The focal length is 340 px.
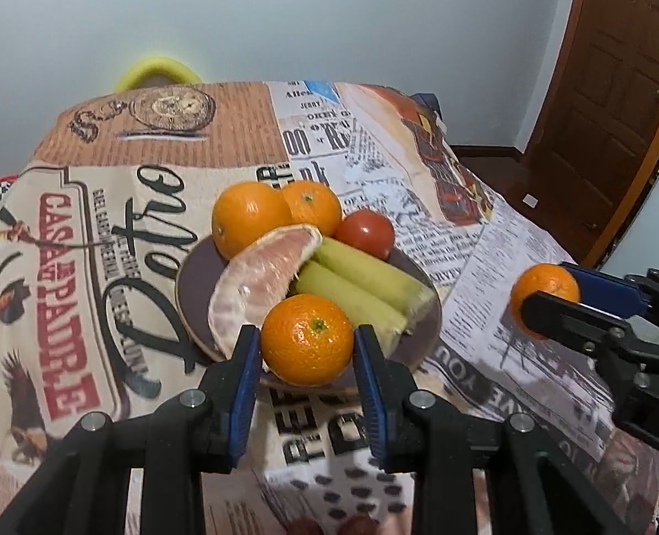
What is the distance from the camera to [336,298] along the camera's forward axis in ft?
0.68

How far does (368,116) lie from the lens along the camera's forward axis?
0.46m

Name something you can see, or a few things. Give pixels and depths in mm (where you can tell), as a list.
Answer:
- tomato (366, 234): 271 mm
- pomelo slice (262, 273): 200 mm
- wooden door (627, 76)
- mandarin (307, 340): 109 mm
- dark brown plate (193, 288): 218 mm
- printed cloth (61, 279): 215 mm

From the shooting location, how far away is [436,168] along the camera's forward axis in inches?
16.28

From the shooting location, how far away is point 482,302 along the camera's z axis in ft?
0.91

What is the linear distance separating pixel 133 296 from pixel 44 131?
1228mm

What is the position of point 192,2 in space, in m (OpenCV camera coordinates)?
(-0.443, -0.874, 0.793)

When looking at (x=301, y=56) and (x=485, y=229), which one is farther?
(x=301, y=56)

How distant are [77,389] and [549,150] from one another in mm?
2256

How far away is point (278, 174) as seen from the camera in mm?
378

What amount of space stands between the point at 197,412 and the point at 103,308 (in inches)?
7.29

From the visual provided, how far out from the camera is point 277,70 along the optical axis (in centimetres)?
110.8

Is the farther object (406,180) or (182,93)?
(182,93)

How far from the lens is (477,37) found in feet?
4.09

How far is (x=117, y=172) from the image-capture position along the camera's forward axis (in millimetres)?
318

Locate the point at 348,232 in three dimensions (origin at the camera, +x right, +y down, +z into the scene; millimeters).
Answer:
(15, -28, 273)

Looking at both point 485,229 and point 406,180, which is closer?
point 485,229

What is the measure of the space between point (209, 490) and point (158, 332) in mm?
108
